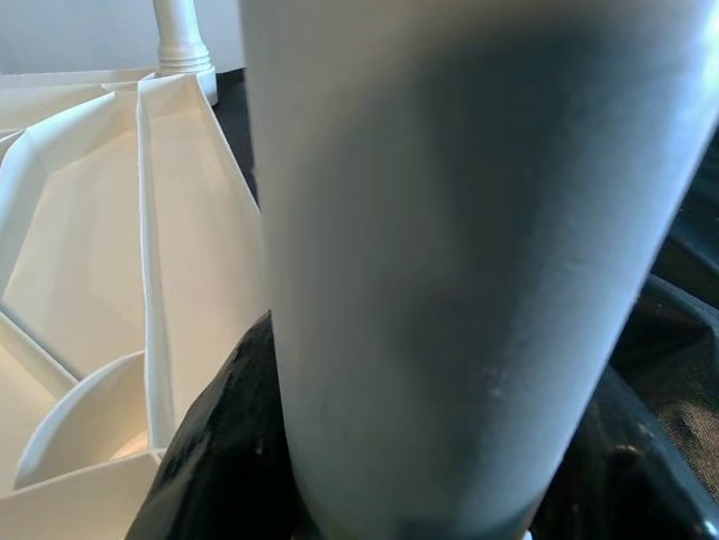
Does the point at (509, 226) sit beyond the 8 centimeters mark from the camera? No.
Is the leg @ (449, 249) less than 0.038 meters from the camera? No.
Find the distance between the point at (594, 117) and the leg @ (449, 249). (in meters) 0.019 meters.
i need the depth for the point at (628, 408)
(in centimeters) 6.1 centimeters.
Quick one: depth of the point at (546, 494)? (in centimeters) 6.2 centimeters.
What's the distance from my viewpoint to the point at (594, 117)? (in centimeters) 4.4 centimeters.
